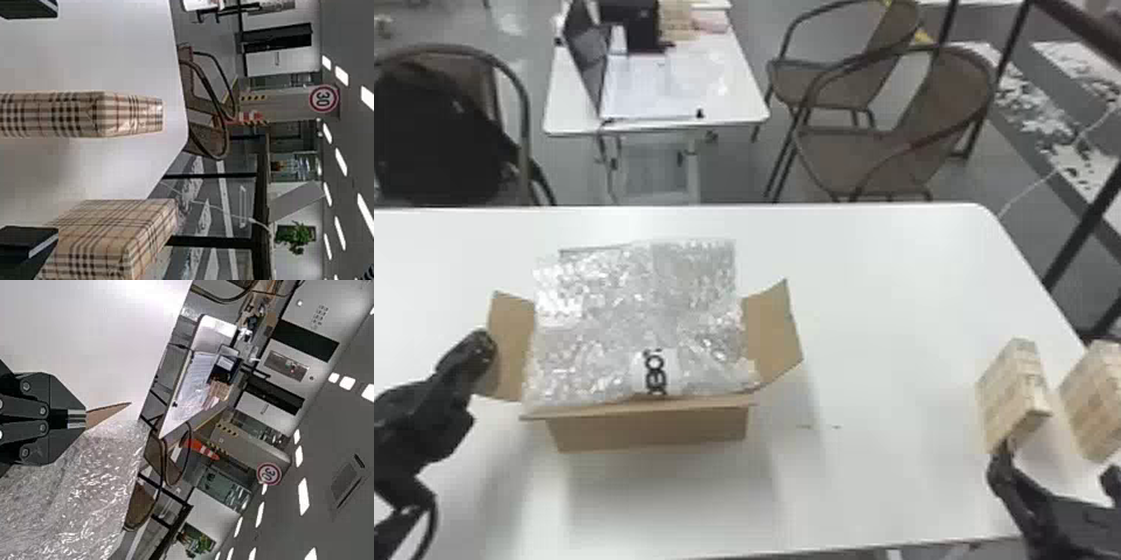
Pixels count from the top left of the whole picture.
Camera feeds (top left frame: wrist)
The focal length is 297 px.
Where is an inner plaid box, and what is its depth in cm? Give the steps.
Pixel: (70, 116)
Edges: (68, 91), (68, 136)
Span in the image = 136 − 91 = 45 px
Physical span ≈ 3.2 cm
Depth = focal length × physical span ÷ span in the image = 297 × 3.2 ÷ 45 = 21.1 cm
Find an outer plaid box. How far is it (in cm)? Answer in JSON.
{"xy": [116, 238], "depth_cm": 22.0}
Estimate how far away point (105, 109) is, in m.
0.20
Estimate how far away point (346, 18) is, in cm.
654.7
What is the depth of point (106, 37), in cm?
41.0
